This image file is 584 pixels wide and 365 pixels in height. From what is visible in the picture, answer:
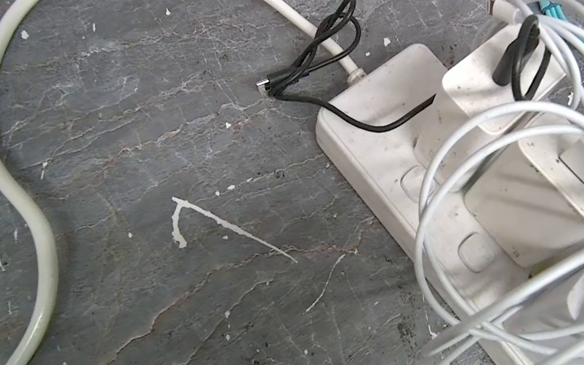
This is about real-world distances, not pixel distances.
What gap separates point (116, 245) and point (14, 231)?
0.045 m

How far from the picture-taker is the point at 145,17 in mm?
264

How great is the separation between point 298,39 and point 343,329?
0.163 meters

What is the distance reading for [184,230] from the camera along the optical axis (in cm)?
22.1

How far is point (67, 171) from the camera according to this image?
234 mm

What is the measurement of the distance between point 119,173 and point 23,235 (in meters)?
0.047

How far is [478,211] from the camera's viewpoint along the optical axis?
0.180 m

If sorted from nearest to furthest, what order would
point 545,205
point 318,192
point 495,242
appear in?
point 545,205 < point 495,242 < point 318,192

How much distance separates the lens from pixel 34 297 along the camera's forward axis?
0.704 ft

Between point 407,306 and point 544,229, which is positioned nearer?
point 544,229

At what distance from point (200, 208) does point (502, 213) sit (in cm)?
15.0

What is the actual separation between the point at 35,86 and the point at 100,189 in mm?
66

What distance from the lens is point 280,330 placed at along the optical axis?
0.202 meters

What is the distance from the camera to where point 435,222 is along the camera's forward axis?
185 millimetres

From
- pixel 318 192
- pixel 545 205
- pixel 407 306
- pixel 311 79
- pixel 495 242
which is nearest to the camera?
pixel 545 205

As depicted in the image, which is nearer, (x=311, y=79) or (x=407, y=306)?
(x=407, y=306)

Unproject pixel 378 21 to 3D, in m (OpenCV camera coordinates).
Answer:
(0.060, -0.100, 0.262)

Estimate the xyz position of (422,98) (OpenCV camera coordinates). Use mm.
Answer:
(72, -43, 209)

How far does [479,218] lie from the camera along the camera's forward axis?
0.183 meters

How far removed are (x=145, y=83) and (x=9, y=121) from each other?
6.5 cm

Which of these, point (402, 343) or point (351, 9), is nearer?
point (402, 343)

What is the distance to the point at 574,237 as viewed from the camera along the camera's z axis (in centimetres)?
13.3

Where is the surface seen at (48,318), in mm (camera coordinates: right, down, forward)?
(-98, 54, 201)
